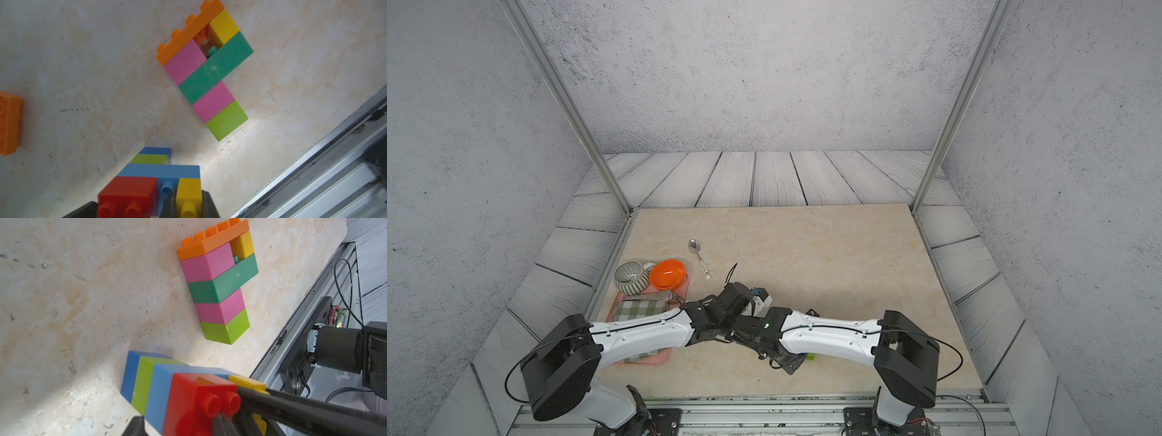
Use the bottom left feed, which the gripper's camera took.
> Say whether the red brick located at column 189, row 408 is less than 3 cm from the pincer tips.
yes
